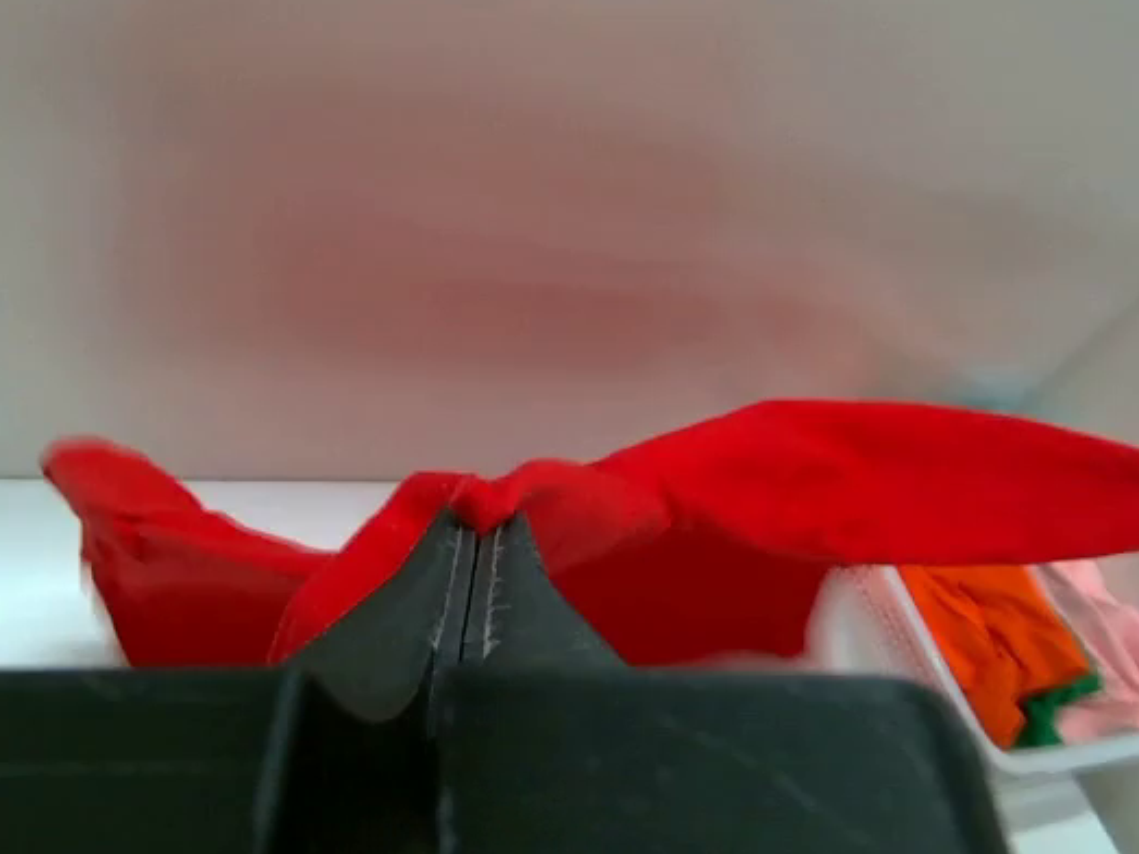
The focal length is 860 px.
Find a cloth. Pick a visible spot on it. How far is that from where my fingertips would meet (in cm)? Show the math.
Where the fingertips would meet: pixel (484, 527), depth ≈ 14.9 cm
Cloth: pixel (1137, 700), depth ≈ 76.0 cm
Forward = object depth - fingertip depth = 76.0 - 14.9 = 61.1 cm
Right of the fingertips ≈ 56.6 cm
Down from the fingertips ≈ 22.6 cm
Straight-line distance = √(forward² + right² + down²) = √(61.1² + 56.6² + 22.6²) = 86.3 cm
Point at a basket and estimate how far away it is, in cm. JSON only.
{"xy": [872, 630], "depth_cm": 81.5}
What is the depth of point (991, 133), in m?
0.593
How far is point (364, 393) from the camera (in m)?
0.660
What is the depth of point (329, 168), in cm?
49.6
